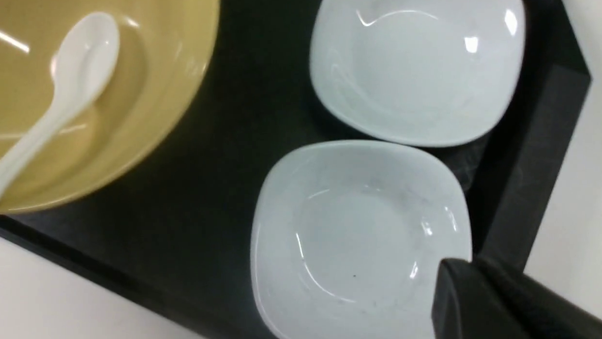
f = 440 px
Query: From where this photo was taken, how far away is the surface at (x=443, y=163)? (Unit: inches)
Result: 10.7 inches
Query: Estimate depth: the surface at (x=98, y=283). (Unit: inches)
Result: 11.3 inches
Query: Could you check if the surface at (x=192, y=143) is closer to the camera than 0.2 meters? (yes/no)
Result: no
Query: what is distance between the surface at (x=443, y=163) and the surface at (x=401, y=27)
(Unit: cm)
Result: 9.0 centimeters
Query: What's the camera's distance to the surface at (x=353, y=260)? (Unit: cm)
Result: 26.4 centimeters
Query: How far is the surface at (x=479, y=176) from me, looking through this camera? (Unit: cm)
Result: 26.7 centimeters
